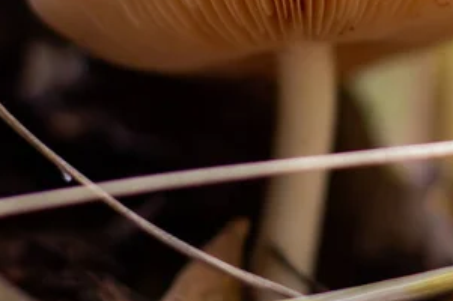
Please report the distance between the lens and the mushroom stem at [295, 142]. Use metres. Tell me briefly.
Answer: I'd estimate 0.17 metres.
